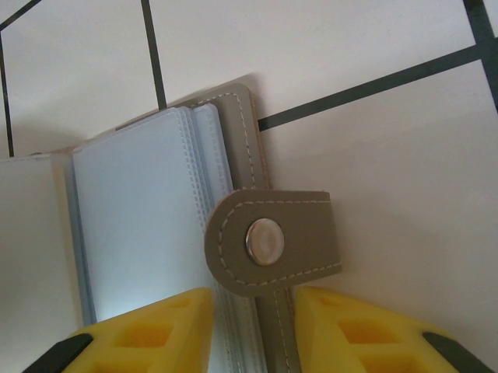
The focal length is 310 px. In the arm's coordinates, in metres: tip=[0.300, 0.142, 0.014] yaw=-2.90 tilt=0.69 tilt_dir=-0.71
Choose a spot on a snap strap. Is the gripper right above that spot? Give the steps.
Snap strap: pixel (268, 241)
Where the gripper would land: (255, 303)
Offset right in the image ~ 0.016 m
Offset up in the image ~ 0.021 m
Image right, in the arm's axes = (cos(yaw), sin(yaw)) = (cos(-2.90), sin(-2.90)) = (-0.971, -0.239)
Image up, in the arm's axes = (-sin(yaw), cos(yaw)) = (0.239, -0.971)
Move = offset right * image right + offset up * image up = 0.016 * (-0.971, -0.239) + 0.021 * (0.239, -0.971) = (-0.011, -0.024) m
New position = tip + move = (0.300, 0.142) + (-0.011, -0.024) = (0.289, 0.118) m
Length of the move = sqrt((-0.011)**2 + (-0.024)**2) = 0.026 m
Lined up (within 0.02 m)? 0.026 >= 0.02, so no
